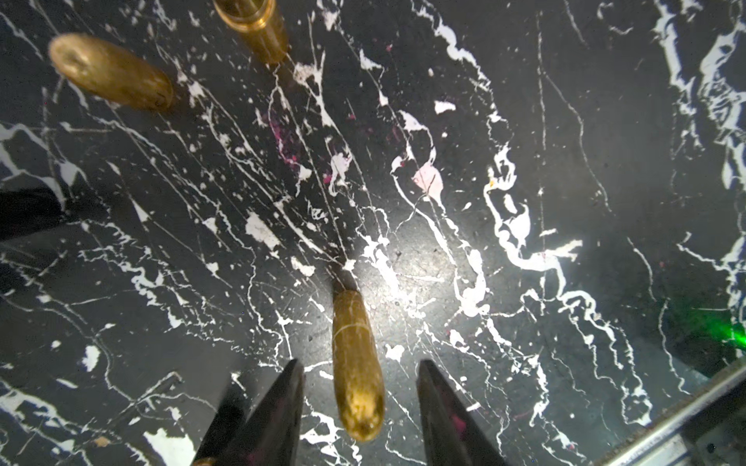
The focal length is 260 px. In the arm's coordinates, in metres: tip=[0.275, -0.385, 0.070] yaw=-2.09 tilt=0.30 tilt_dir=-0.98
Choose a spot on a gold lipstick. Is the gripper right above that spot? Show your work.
Gold lipstick: at (351, 322)
Where the gripper would land: (365, 374)
Error right in the image ≈ -0.002 m
Error up in the image ≈ 0.004 m
Image right, in the arm's axes = (cos(yaw), sin(yaw)) = (cos(-2.09), sin(-2.09)) = (-0.496, -0.868)
Image up, in the arm's axes = (-sin(yaw), cos(yaw)) = (0.868, -0.496)
Move = error right × image right + error up × image up = -0.002 × (-0.496, -0.868) + 0.004 × (0.868, -0.496) = (0.004, 0.000) m
Target = tip + move = (0.275, -0.385) + (0.004, 0.000) = (0.279, -0.385) m
Distance to move = √(0.004² + 0.000²) = 0.004 m
Lined up (within 0.02 m)? 0.004 < 0.02, so yes
